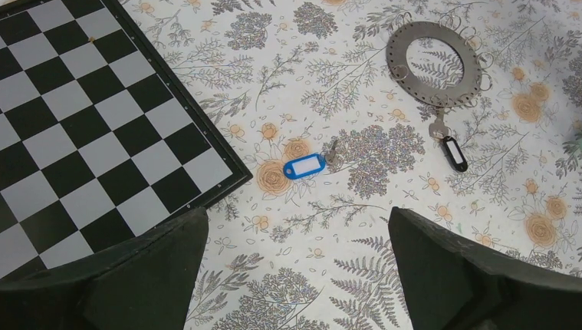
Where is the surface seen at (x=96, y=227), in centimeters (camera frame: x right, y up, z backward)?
(-17.8, -5.7, -30.3)

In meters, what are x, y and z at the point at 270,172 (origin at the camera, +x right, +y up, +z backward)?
(-0.023, -0.008, -0.365)

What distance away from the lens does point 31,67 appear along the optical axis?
350 millimetres

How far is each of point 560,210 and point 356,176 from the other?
266 mm

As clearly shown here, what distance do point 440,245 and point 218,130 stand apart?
290mm

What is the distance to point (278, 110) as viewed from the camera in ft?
1.292

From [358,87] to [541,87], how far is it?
0.918ft

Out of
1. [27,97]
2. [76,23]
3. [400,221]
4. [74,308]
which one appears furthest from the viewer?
[76,23]

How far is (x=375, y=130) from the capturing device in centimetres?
40.1

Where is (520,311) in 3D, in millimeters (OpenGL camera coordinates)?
(43, -27, -59)

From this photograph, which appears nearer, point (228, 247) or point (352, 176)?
point (228, 247)

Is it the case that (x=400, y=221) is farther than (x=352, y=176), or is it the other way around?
(x=352, y=176)

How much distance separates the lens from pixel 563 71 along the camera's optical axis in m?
0.480

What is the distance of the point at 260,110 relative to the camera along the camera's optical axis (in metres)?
0.391

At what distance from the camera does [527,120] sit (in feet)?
1.439

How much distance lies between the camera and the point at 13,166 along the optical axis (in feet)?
1.025

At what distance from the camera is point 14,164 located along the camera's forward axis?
313 millimetres

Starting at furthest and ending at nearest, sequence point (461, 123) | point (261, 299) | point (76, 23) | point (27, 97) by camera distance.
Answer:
point (461, 123)
point (76, 23)
point (27, 97)
point (261, 299)

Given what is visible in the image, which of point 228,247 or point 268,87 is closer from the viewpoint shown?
point 228,247

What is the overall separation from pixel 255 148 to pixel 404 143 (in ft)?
0.593

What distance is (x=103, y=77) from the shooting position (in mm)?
357

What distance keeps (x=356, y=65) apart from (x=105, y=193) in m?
0.326

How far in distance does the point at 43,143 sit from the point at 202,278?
0.664 ft
